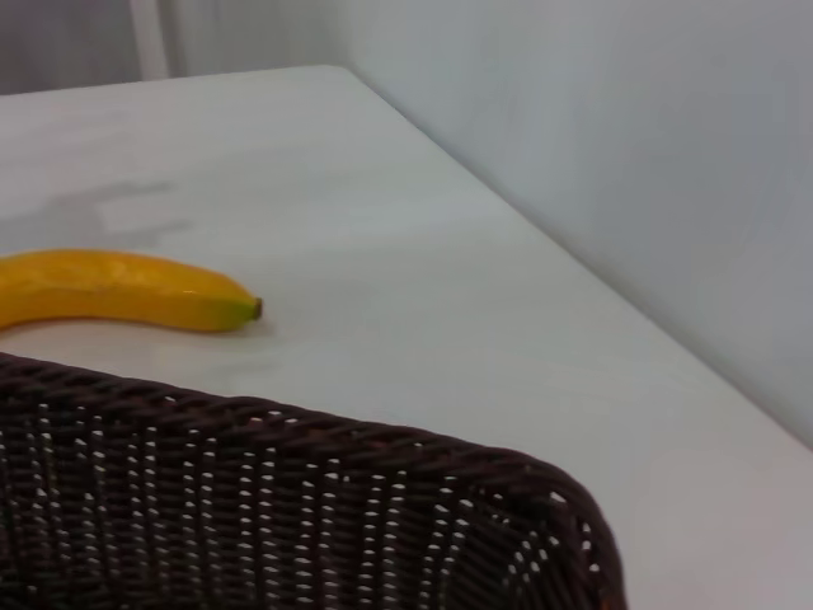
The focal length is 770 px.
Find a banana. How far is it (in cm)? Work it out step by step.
Pixel: (114, 290)
Edge pixels: (130, 322), (131, 253)
Apparent size = √((131 - 130)² + (322 - 253)²) = 69 px
Real size ≈ 4.1 cm
Distance = focal length × real size / apparent size = 770 × 4.1 / 69 = 45.8 cm
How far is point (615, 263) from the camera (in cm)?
50.6
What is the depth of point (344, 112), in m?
0.736
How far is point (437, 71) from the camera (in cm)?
66.6
